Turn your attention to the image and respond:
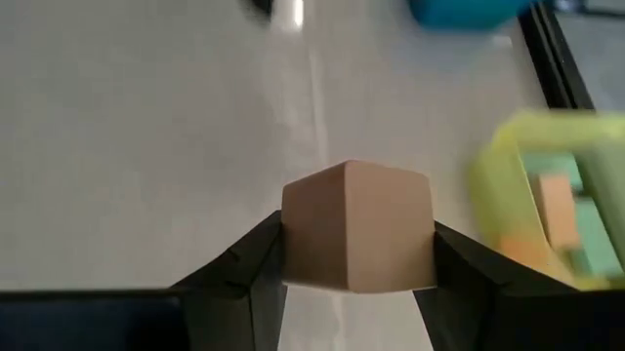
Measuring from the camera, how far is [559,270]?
0.251 metres

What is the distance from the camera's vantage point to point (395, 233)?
75mm

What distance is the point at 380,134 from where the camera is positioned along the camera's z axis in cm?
29.0

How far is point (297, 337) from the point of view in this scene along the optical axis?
222 mm

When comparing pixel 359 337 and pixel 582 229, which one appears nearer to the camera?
pixel 359 337

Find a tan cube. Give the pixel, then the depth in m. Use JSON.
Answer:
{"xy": [356, 226], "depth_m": 0.072}

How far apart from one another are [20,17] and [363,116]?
311mm

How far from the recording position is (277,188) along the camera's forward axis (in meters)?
0.257

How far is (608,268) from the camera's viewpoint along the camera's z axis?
260 millimetres

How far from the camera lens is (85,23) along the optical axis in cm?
28.1

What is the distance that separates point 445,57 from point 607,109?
5.801 feet

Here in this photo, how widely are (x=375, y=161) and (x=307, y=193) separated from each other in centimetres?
20.3

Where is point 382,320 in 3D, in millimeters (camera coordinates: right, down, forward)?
(54, 108, 235)

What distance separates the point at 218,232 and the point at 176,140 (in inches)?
3.28

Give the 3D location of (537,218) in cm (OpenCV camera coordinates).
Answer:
(15.3, 2.9, 21.1)

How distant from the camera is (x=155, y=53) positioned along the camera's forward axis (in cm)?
28.1

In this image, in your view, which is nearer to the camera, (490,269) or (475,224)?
(490,269)
